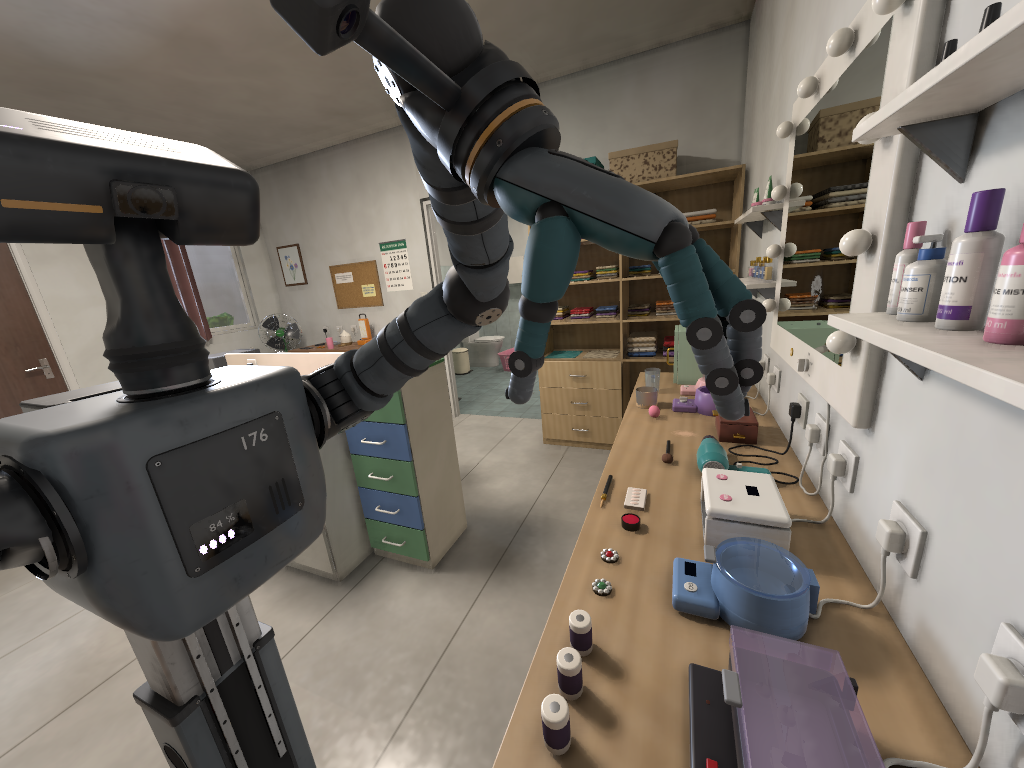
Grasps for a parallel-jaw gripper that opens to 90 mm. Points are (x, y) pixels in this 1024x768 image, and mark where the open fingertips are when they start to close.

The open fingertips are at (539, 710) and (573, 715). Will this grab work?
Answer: Yes

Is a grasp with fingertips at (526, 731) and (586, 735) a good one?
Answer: Yes

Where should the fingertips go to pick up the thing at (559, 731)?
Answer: [[534, 724], [576, 723]]

